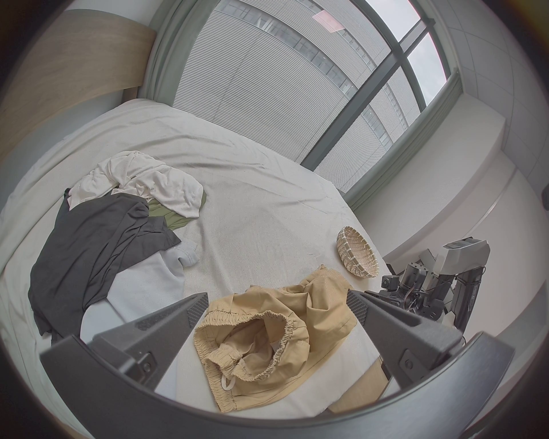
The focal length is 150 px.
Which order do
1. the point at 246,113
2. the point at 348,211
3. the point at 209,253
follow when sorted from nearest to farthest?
the point at 209,253
the point at 246,113
the point at 348,211

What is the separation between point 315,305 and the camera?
0.910 ft

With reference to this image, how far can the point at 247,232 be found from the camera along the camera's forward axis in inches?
17.01

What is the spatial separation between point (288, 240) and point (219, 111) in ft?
3.640

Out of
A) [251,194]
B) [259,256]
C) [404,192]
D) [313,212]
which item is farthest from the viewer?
[404,192]

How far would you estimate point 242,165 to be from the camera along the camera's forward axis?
0.670m

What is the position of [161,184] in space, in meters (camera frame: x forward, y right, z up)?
(0.311, -0.283, 0.090)

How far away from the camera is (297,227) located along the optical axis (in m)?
0.593

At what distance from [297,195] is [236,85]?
953 mm

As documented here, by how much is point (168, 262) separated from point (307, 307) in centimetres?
28.6

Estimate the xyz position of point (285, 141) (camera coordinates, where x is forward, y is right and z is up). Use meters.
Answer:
(1.286, 0.107, 0.739)

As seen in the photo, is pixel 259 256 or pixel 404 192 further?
pixel 404 192

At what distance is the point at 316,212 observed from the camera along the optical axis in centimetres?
80.1

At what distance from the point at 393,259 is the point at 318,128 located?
6.774ft

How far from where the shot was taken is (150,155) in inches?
15.15

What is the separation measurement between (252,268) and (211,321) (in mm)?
179

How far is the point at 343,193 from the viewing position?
1.838 meters

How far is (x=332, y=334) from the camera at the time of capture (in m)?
0.236

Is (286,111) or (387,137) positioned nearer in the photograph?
(286,111)

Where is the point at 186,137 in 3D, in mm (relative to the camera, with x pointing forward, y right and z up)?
(575, -407, 386)

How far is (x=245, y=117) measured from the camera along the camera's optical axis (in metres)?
1.039

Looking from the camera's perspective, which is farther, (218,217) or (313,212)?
(313,212)
